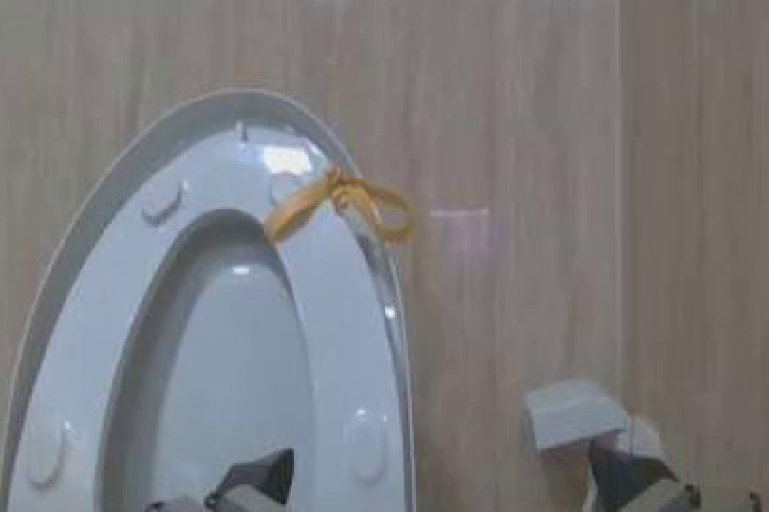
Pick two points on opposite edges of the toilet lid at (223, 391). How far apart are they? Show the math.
Real span ≈ 38.0 cm
Opposite edges: (12, 399), (407, 385)
Apparent span = √((407 - 12)² + (399 - 385)²) = 395 px
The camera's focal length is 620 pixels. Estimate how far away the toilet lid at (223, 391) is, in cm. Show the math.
Depth = focal length · real span / apparent span = 620 · 38.0 / 395 = 59.6 cm
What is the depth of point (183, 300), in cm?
63.2
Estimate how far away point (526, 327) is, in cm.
88.2
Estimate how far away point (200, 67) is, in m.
0.894
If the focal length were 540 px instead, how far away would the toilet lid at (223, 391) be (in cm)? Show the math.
Depth = focal length · real span / apparent span = 540 · 38.0 / 395 = 51.9 cm
